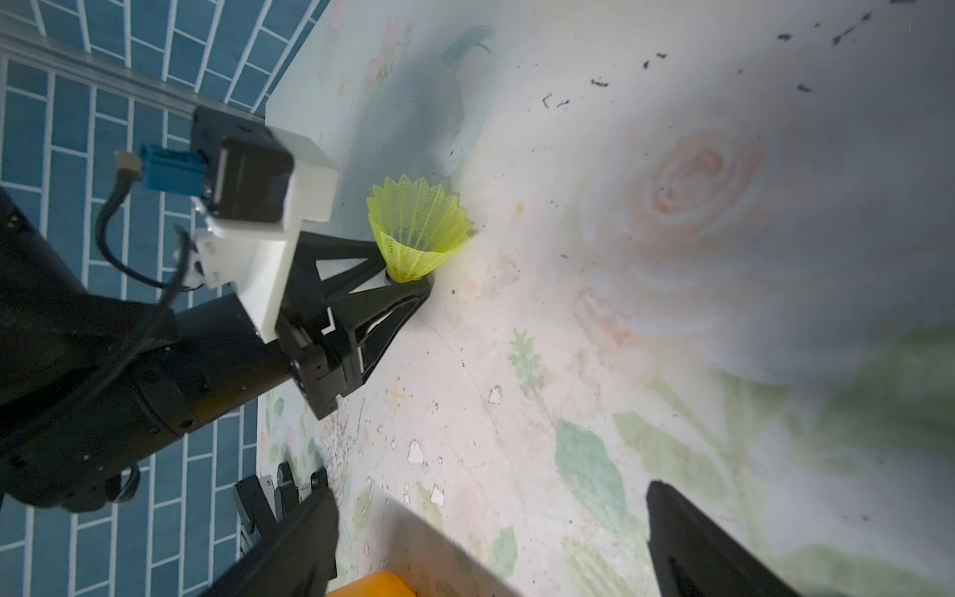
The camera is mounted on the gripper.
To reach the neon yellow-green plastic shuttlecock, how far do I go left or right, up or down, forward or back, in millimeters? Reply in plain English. The displacement from the fingertips to the neon yellow-green plastic shuttlecock in the end-effector frame is 45 mm left, 22 mm up and 141 mm forward.
